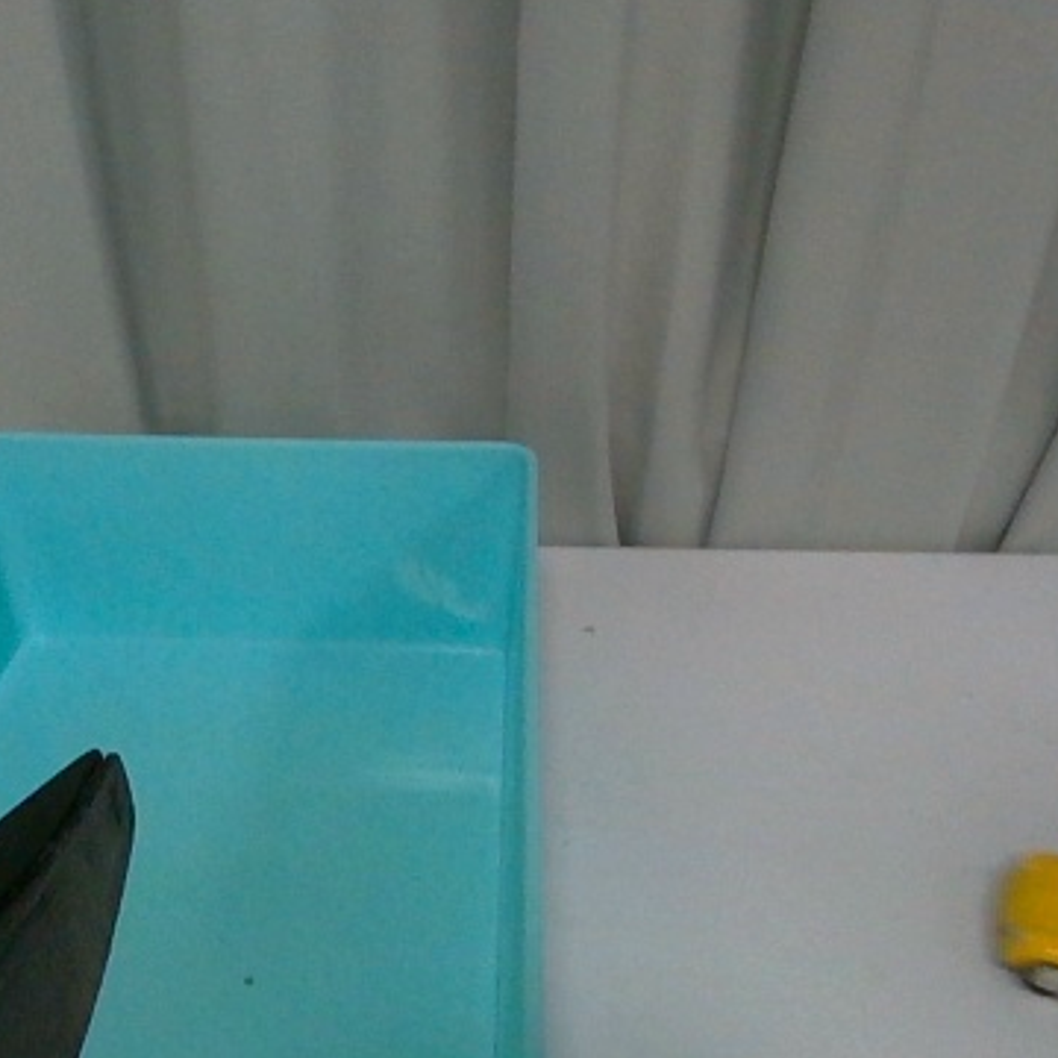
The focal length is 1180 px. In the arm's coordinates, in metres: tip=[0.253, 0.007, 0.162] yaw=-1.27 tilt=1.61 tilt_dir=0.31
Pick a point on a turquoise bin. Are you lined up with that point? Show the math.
Turquoise bin: at (292, 627)
Where the gripper would land if lowered straight down: below the image
Offset right in the image: about -0.085 m
Offset up in the image: about 0.349 m
Image right, in the arm's axes = (cos(yaw), sin(yaw)) = (cos(-1.27), sin(-1.27)) = (0.296, -0.955)
Image up, in the arm's axes = (-sin(yaw), cos(yaw)) = (0.955, 0.296)
Move = offset right * image right + offset up * image up = -0.085 * (0.296, -0.955) + 0.349 * (0.955, 0.296) = (0.308, 0.184) m
New position = tip + move = (0.253, 0.007) + (0.308, 0.184) = (0.561, 0.191) m
Distance to move = sqrt(0.308^2 + 0.184^2) = 0.359 m
Lined up (within 0.02 m)? 0.359 >= 0.02, so no
